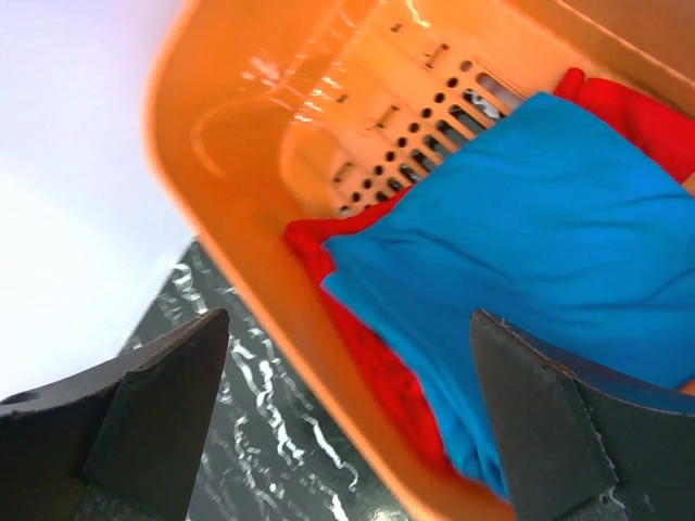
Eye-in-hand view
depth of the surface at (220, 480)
About 50.4 centimeters from the camera.
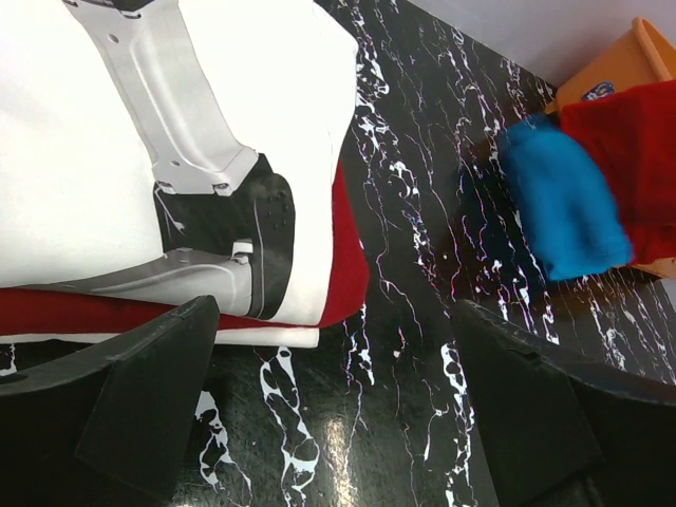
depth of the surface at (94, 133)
About 15.7 centimeters from the camera.
